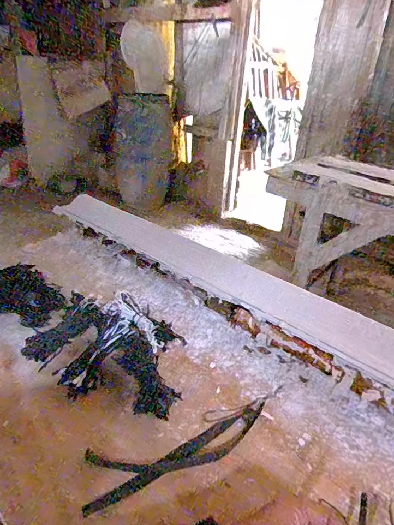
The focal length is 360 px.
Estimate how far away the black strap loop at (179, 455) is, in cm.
46.8
